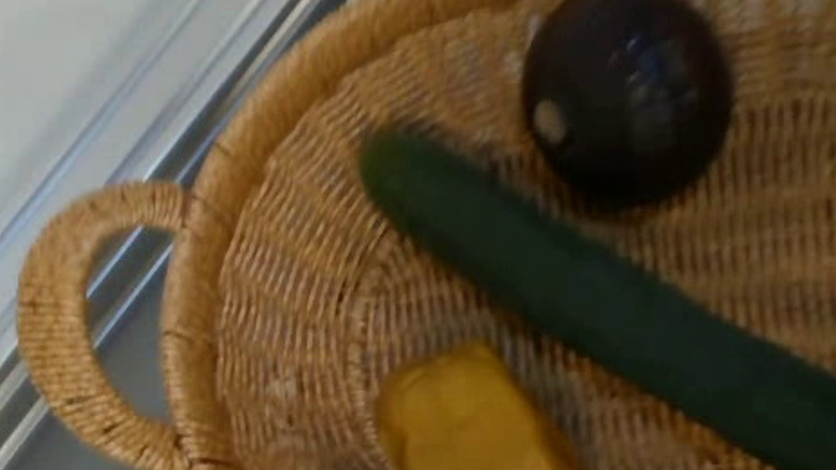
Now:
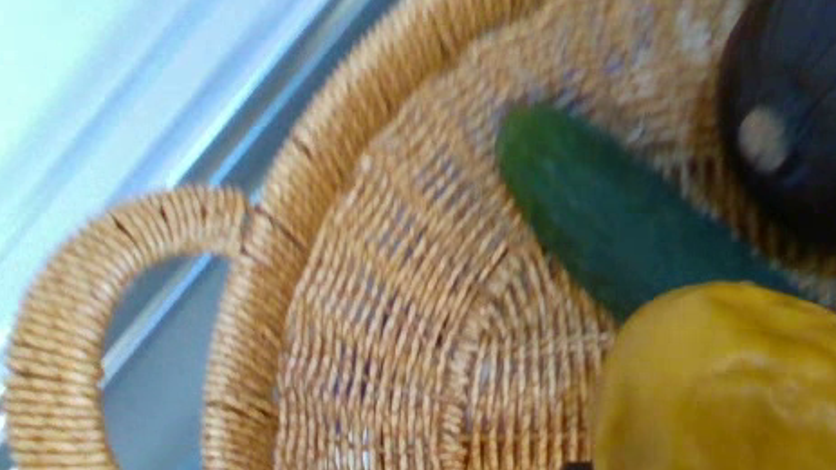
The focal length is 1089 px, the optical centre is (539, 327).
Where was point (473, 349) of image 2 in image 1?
[367, 301]
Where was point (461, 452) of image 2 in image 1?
[362, 377]
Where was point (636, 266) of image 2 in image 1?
[472, 220]
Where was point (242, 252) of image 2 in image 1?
[183, 225]
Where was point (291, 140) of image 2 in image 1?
[215, 145]
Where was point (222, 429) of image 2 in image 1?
[176, 351]
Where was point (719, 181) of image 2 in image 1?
[541, 165]
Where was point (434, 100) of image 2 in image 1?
[321, 117]
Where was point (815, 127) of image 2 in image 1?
[579, 109]
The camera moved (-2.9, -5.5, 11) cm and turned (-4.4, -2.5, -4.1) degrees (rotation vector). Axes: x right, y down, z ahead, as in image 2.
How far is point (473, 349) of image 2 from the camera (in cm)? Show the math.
In image 1: (367, 301)
Lens distortion: small
Corrected for the turn = (367, 301) rotated by (4.4, 2.5, 4.1) degrees = (420, 207)
Shift in y = 207 - 349 = -142 px
Pixels from centre = 207 - 327 = -120 px
Depth = (focal length * move down - pixels from centre * move ahead) / shift = (1089 * (-5.5) - (-120) * 11) / (-142) = (-5989.5 - (-1320)) / (-142) = -4669.5 / (-142) = 32.9 cm
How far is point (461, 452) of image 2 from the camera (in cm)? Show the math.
In image 1: (362, 377)
Lens distortion: small
Corrected for the turn = (362, 377) rotated by (4.4, 2.5, 4.1) degrees = (410, 282)
Shift in y = 282 - 452 = -170 px
Pixels from centre = 282 - 327 = -45 px
Depth = (focal length * move down - pixels from centre * move ahead) / shift = (1089 * (-5.5) - (-45) * 11) / (-170) = (-5989.5 - (-495)) / (-170) = -5494.5 / (-170) = 32.3 cm
